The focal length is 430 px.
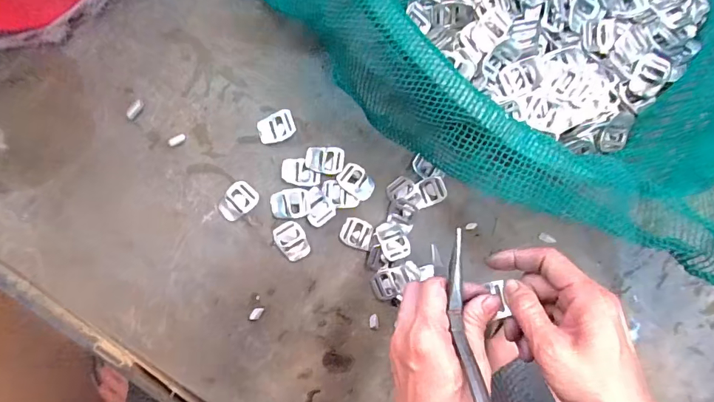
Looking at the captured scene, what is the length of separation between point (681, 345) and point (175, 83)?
0.618 m

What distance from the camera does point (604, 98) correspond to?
0.402 meters

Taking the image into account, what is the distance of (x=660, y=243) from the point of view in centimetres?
30.4

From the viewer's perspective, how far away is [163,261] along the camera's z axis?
43.0 cm

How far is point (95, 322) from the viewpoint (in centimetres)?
42.4

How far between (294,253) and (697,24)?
0.452 m

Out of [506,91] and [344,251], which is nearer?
[506,91]

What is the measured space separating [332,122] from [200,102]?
138 mm

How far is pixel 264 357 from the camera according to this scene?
16.89 inches

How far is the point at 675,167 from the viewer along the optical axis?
0.345m

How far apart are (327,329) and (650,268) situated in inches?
14.32

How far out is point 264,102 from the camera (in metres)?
0.453

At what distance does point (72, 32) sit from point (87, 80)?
0.151 feet

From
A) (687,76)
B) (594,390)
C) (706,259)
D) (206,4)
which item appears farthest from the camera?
(206,4)

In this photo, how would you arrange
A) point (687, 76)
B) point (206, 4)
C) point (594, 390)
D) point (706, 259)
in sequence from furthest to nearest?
point (206, 4)
point (687, 76)
point (706, 259)
point (594, 390)

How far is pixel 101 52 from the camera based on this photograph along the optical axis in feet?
1.428

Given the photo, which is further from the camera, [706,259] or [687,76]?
[687,76]

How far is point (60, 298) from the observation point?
42.6 centimetres

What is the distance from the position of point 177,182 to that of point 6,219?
167mm

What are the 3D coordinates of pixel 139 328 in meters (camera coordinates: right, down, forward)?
(-0.214, 0.126, 0.426)

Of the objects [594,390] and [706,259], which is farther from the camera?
[706,259]

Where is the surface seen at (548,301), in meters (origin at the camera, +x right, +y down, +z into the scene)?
(0.131, 0.069, 0.295)

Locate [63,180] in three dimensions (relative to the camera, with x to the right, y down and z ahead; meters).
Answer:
(-0.296, -0.021, 0.436)
